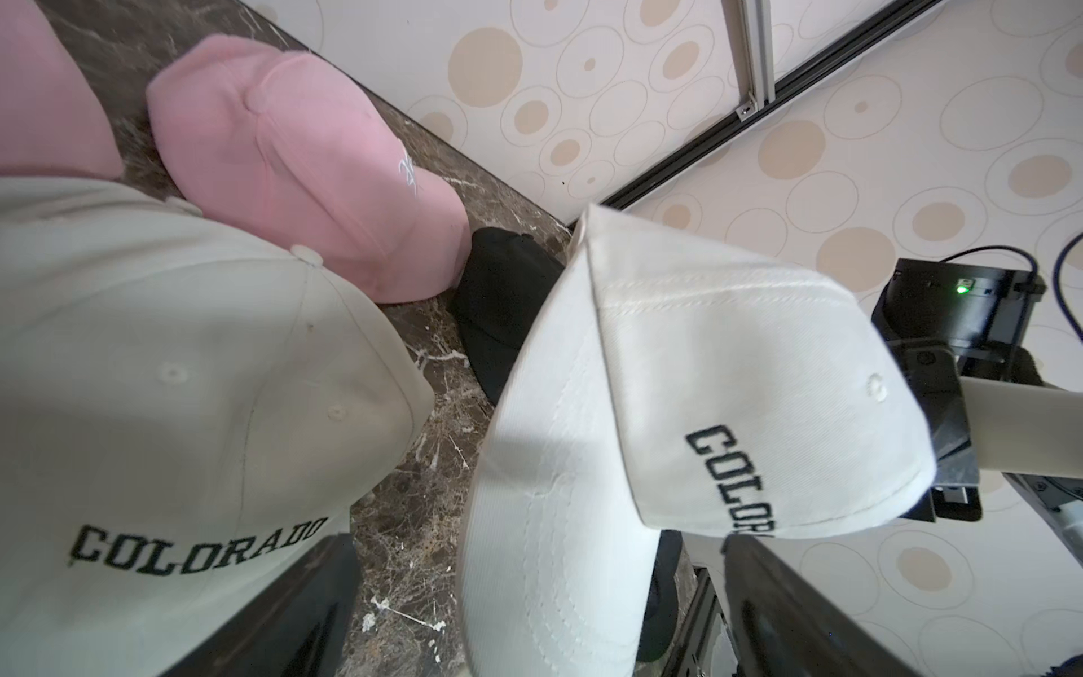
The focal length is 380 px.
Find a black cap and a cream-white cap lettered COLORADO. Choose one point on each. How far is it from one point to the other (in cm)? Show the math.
Black cap: at (509, 276), depth ≈ 41.4 cm
Cream-white cap lettered COLORADO: at (708, 405), depth ≈ 12.6 cm
Offset in the image plane ≈ 12.0 cm
Depth offset = 41.4 − 12.6 = 28.8 cm
Straight-line distance = √(offset in the image plane² + depth offset²) = √(12.0² + 28.8²) = 31.2 cm
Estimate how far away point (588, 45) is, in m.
0.541
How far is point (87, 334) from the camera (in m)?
0.119
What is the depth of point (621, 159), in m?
0.781
